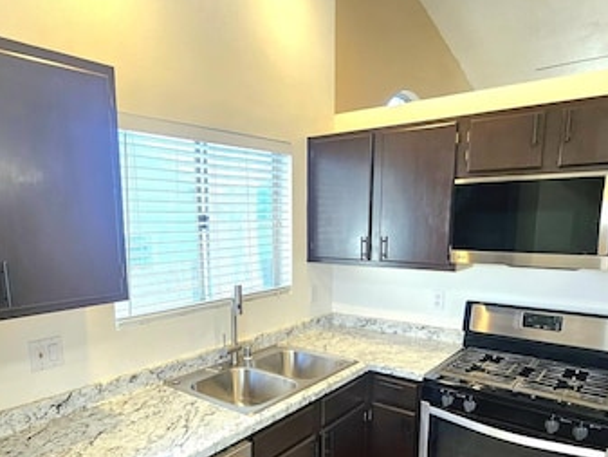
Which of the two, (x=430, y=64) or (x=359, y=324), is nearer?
(x=359, y=324)

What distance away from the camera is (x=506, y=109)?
2412 millimetres

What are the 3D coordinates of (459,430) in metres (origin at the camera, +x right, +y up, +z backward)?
(0.72, -0.96, -2.13)

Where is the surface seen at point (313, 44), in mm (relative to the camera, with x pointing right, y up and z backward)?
(39, 1050, -3011)

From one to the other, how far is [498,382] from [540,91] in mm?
1383

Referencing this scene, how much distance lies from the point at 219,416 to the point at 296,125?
1.80 m

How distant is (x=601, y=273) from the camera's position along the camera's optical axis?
246 cm

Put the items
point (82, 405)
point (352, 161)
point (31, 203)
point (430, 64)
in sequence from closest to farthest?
point (31, 203) < point (82, 405) < point (352, 161) < point (430, 64)

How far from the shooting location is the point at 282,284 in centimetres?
287

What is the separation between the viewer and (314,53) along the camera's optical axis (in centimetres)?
302

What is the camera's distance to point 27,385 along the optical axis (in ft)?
5.40

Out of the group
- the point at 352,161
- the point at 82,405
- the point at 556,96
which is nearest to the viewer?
the point at 82,405

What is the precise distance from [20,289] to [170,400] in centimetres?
82

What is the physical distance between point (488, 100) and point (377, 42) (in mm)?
1248

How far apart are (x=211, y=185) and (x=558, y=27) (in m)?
3.32

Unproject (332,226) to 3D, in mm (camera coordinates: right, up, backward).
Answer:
(167, -17, -2947)

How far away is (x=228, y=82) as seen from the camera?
2.51m

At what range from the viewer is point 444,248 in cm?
253

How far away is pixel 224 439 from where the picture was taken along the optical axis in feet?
5.11

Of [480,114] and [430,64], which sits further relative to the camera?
[430,64]

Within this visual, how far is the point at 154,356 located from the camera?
211 centimetres

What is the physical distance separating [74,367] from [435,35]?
3779mm

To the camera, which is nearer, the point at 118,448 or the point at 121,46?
the point at 118,448
